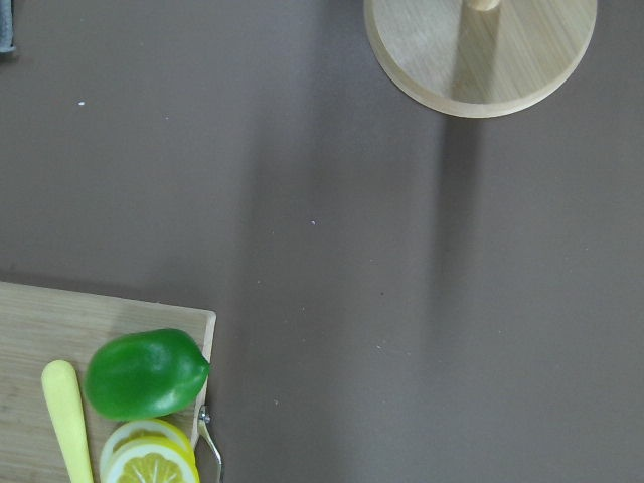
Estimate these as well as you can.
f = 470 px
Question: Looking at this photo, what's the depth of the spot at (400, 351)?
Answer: 304 millimeters.

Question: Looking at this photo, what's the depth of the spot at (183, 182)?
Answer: 318 millimeters.

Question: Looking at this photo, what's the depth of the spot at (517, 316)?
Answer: 301 millimeters.

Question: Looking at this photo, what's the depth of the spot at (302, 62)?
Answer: 318 millimeters.

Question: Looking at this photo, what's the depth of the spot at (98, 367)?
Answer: 258 millimeters.

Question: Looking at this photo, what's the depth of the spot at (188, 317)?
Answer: 297 millimeters.

